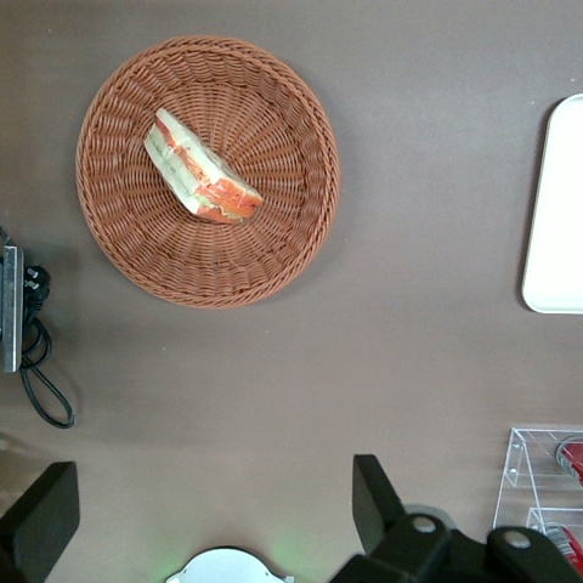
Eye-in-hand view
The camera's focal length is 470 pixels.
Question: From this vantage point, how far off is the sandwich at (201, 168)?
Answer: 45.7 cm

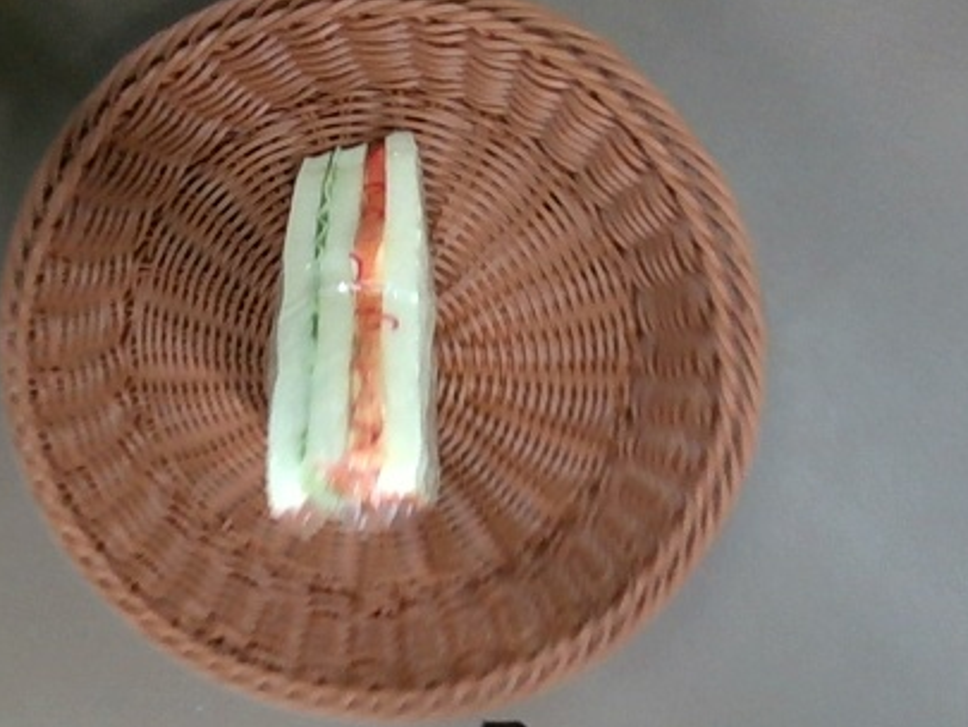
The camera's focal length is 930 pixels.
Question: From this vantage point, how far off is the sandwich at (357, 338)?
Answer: 30.5 cm

